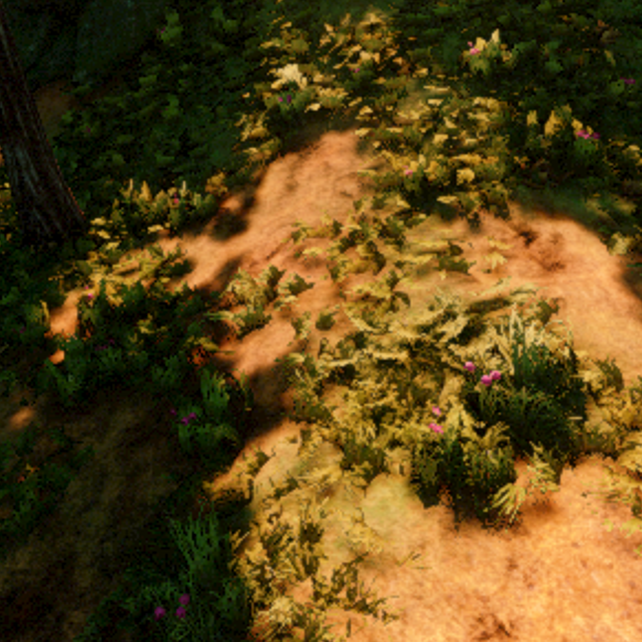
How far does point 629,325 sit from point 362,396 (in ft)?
6.07

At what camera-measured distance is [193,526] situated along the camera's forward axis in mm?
3683

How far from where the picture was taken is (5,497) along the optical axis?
4678 millimetres

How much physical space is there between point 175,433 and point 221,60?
19.3 feet

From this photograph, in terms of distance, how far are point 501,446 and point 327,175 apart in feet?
12.0

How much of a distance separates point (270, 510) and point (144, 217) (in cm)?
405

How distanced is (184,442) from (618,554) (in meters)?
2.43

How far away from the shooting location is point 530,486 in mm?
3981

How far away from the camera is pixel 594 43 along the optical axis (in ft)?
26.3

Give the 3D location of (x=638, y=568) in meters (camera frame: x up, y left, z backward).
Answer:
(-1.01, -1.35, -3.53)

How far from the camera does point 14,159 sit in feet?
22.5

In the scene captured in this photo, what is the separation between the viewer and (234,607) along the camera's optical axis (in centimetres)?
361

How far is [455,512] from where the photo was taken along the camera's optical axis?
3.95 metres

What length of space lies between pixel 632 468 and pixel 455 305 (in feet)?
5.40

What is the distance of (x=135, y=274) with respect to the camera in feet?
22.1

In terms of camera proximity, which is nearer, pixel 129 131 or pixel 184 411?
pixel 184 411

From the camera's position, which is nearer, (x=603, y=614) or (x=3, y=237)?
(x=603, y=614)

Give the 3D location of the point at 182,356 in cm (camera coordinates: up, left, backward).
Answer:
(-23, 107, -542)

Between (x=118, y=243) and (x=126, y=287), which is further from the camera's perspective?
(x=118, y=243)

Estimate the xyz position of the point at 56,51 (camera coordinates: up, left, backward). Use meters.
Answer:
(4.11, 4.07, -9.92)

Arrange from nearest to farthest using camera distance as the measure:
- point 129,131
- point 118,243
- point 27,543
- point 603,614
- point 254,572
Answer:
1. point 603,614
2. point 254,572
3. point 27,543
4. point 118,243
5. point 129,131

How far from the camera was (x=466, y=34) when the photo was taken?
25.4 feet

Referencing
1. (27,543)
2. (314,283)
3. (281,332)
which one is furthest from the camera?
(314,283)
